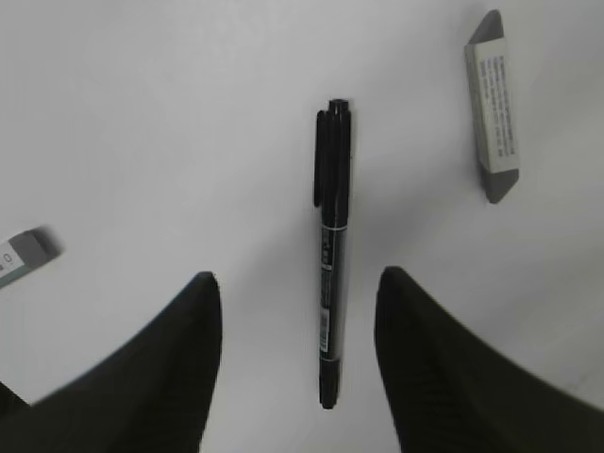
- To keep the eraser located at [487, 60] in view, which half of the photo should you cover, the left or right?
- Left.
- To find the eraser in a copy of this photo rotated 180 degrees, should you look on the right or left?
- Left.
